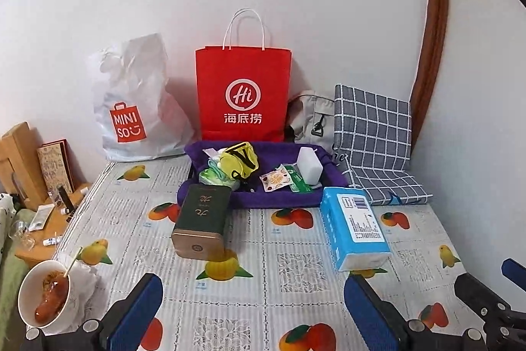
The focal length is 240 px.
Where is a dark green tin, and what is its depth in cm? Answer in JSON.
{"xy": [204, 219], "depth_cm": 36.2}
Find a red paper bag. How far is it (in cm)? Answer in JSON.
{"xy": [244, 92], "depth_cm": 52.9}
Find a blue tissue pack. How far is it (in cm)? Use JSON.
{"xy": [353, 226], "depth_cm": 37.3}
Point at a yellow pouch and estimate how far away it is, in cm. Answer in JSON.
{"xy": [238, 161], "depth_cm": 46.5}
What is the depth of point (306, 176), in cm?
50.7
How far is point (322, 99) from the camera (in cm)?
56.1
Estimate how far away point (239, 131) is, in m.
0.603
